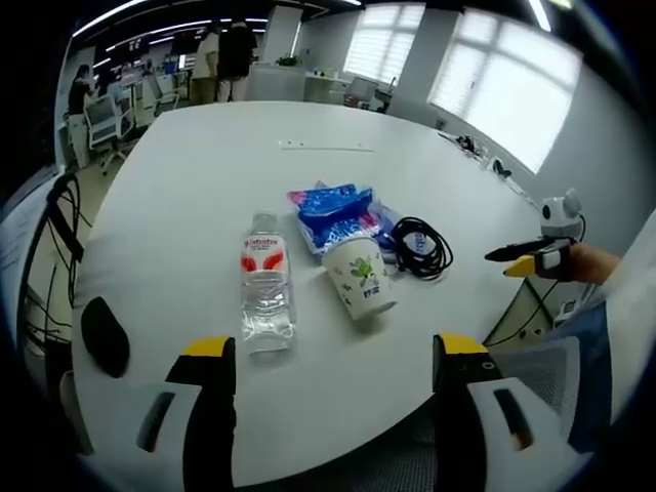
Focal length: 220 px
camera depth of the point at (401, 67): 237.4 cm
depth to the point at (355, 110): 104.8 cm
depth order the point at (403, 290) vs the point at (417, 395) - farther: the point at (403, 290)
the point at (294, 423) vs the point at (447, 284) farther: the point at (447, 284)
